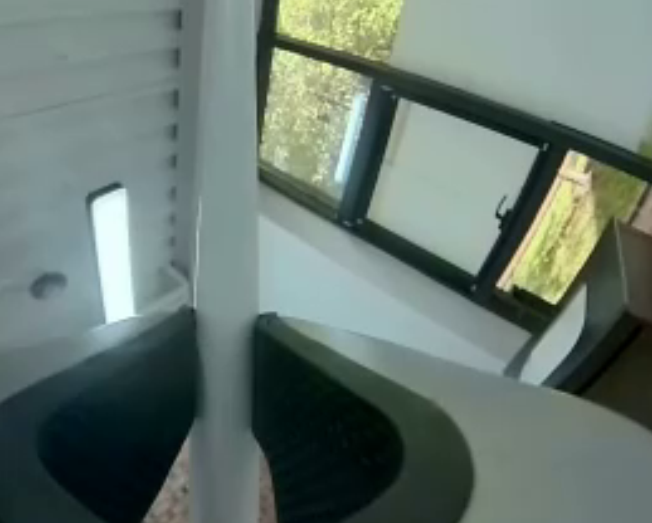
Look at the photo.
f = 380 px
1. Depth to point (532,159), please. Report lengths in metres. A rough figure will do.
The camera's distance to point (532,159) comes out to 1.9 meters.
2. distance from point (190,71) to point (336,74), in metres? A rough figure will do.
Going straight from point (190,71) to point (336,74) covers 1.0 meters.
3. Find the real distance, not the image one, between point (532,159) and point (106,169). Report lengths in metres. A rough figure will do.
Going straight from point (532,159) to point (106,169) covers 2.6 meters.
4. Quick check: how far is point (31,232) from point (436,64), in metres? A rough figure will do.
The straight-line distance between point (31,232) and point (436,64) is 2.7 meters.
